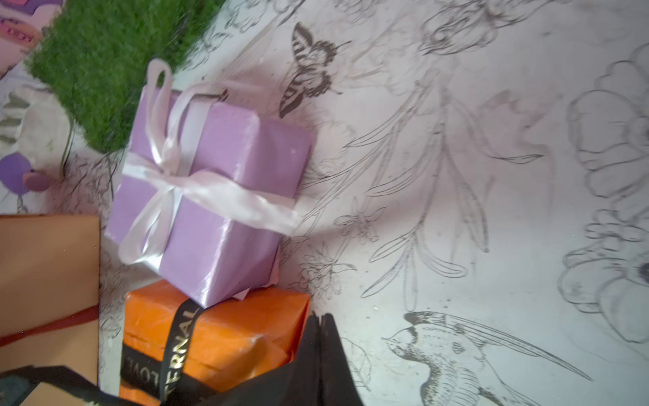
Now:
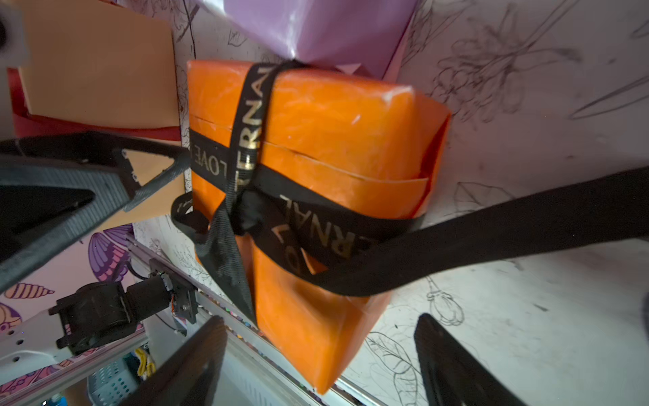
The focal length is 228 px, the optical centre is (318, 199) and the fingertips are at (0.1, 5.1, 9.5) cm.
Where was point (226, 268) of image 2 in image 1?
out of view
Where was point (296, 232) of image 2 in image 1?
out of view
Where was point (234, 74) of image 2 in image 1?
[165, 311]
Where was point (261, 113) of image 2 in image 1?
[186, 345]
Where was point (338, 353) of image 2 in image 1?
out of view
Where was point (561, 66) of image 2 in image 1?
[350, 272]
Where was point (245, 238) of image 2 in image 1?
out of view
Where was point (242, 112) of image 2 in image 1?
[172, 343]
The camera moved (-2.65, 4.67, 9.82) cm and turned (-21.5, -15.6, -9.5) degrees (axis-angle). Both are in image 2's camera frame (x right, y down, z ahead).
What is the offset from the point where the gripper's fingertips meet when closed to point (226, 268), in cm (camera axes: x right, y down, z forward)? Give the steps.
Same point in image 1: out of view, so can't triangulate
Depth ≈ 12.5 cm
Right of the camera ≈ -5.1 cm
Down from the camera ≈ 3.5 cm
Offset = (right, down, depth) - fingertips = (-5.1, 3.5, 12.5) - (0.1, 5.1, 9.5) = (-5.2, -1.6, 3.0) cm
Is that point where the fingertips would close? no
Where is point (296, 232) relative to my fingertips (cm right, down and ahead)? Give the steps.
Same point in image 1: out of view, so can't triangulate
Depth ≈ 10.0 cm
Right of the camera = (x - centre x) × depth / focal length = (296 - 318) × 10.0 / 228 = -1.0 cm
Down from the camera = (y - centre y) × depth / focal length = (232 - 199) × 10.0 / 228 = 1.4 cm
Offset = (right, down, depth) - fingertips = (-1.0, 1.4, 10.0) - (0.1, 5.1, 9.5) = (-1.1, -3.7, 0.5) cm
Is that point where the fingertips would close? no
